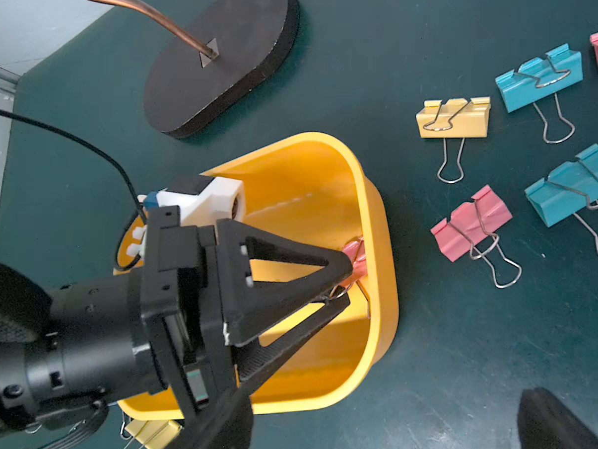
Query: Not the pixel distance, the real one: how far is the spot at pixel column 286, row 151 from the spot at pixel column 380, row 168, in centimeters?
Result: About 8.1cm apart.
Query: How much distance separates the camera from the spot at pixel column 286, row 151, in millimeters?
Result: I'd say 255mm.
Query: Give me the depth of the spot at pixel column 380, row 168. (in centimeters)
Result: Close to 27.7cm.
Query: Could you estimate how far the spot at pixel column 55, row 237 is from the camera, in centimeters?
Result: Close to 55.4cm.
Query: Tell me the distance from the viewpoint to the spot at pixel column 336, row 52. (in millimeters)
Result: Approximately 330mm.
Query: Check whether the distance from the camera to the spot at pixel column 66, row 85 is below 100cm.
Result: Yes.
